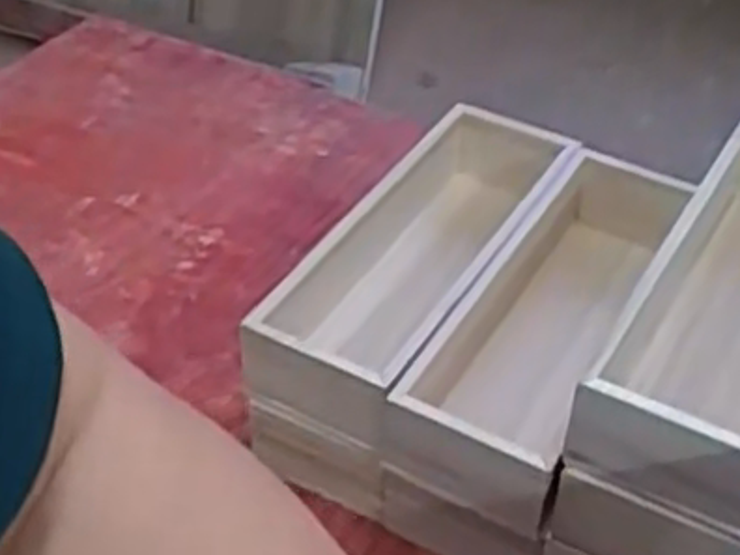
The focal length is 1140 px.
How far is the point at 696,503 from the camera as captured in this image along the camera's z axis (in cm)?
56.2

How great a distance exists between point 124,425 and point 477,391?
45.4cm

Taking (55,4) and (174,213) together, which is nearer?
(174,213)

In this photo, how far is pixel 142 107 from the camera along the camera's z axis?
1.112 meters

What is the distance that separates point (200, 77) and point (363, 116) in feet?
0.641

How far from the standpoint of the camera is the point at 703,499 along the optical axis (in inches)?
21.94

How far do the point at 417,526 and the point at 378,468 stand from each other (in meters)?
0.047

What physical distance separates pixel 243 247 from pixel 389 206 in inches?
6.97

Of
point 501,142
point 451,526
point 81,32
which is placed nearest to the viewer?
point 451,526

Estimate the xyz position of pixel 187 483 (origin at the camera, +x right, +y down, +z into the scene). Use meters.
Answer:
(-0.045, 0.051, 0.284)

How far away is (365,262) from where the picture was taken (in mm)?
785

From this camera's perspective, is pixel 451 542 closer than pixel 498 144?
Yes

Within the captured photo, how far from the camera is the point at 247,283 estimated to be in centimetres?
89.6

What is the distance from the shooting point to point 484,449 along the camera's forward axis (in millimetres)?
612

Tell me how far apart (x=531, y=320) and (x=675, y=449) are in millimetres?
235

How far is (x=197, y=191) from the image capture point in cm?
100.1

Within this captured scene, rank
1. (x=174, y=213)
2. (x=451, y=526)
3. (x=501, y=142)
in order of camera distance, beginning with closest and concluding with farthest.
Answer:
(x=451, y=526) < (x=501, y=142) < (x=174, y=213)

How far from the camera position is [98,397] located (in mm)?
289

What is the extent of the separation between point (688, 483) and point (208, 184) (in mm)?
572

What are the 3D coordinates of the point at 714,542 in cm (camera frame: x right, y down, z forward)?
(17.4, 13.4, 57.1)

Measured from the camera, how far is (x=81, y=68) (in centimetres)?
113.2

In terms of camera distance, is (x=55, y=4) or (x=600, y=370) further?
(x=55, y=4)

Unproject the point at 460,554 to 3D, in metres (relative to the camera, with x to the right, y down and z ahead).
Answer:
(0.055, 0.169, 0.693)
